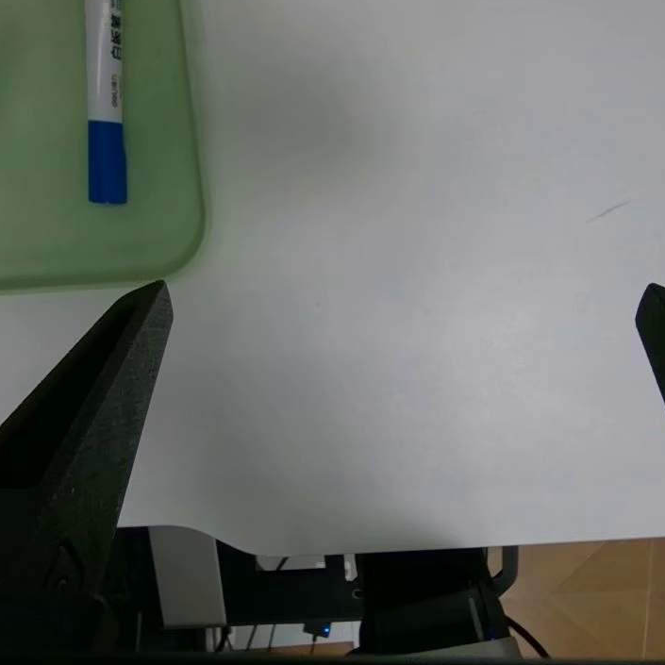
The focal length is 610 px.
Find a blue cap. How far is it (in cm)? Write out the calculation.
Location: (107, 144)
Edge pixels: (107, 122), (107, 203)
Apparent span = 203 − 122 = 81 px
Actual span ≈ 3.7 cm
Depth = focal length × actual span ÷ apparent span = 610 × 3.7 ÷ 81 = 27.9 cm
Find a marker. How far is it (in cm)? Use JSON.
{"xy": [111, 184], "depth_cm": 29.2}
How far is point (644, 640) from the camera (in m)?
1.240
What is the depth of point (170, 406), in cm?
33.7
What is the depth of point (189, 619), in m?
0.487
